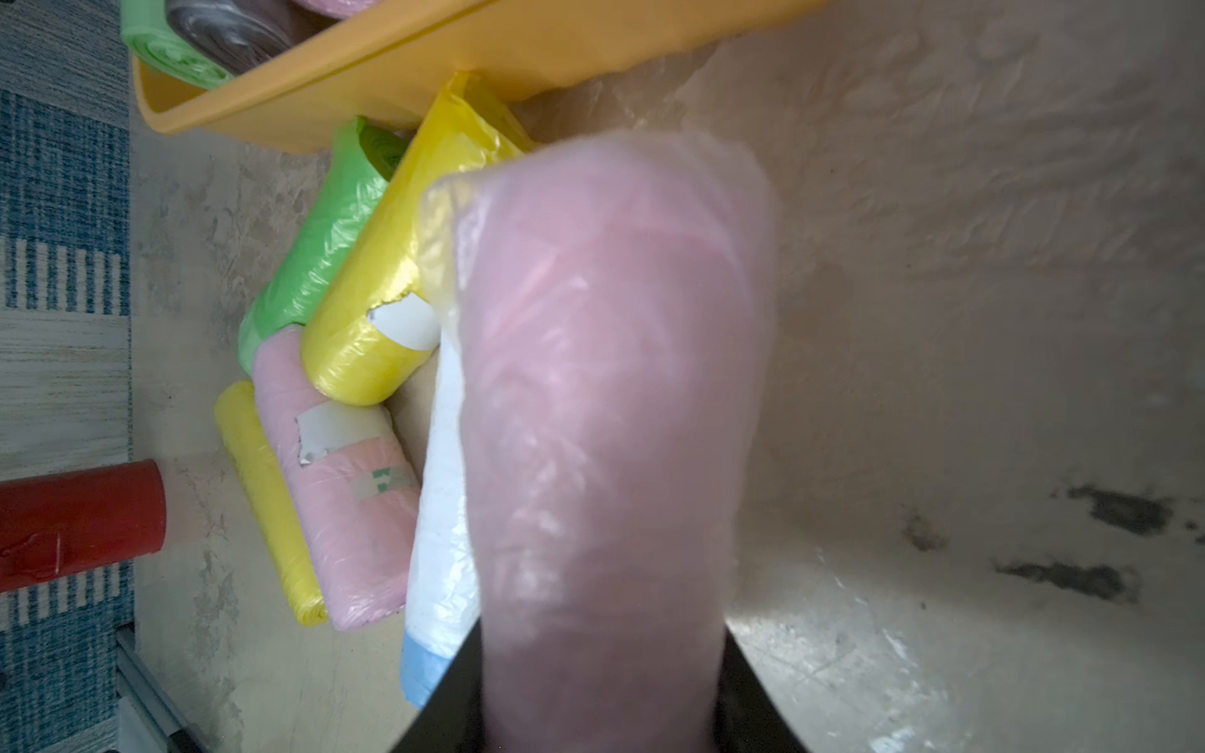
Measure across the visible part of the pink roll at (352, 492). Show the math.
True size ~ 13.7 cm
Opposite edges: (294, 325), (395, 612)
Apparent size = sqrt((395 - 294)**2 + (612 - 325)**2) = 304 px
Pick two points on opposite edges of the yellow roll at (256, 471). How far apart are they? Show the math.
True size ~ 13.2 cm
Opposite edges: (228, 388), (310, 625)
Apparent size = sqrt((310 - 228)**2 + (625 - 388)**2) = 251 px
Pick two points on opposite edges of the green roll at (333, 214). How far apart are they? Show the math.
True size ~ 11.1 cm
Opposite edges: (275, 332), (378, 127)
Apparent size = sqrt((378 - 275)**2 + (332 - 127)**2) = 229 px
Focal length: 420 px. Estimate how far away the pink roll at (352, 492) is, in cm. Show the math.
Depth = focal length * true size / apparent size = 420 * 13.7 / 304 = 18.9 cm
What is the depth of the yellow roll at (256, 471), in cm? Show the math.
Depth = focal length * true size / apparent size = 420 * 13.2 / 251 = 22.1 cm
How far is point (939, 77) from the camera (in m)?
0.11
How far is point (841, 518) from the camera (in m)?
0.12
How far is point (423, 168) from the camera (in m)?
0.14
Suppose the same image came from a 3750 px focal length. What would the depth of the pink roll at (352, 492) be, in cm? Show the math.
Depth = focal length * true size / apparent size = 3750 * 13.7 / 304 = 169.0 cm
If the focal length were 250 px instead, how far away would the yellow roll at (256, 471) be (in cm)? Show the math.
Depth = focal length * true size / apparent size = 250 * 13.2 / 251 = 13.1 cm
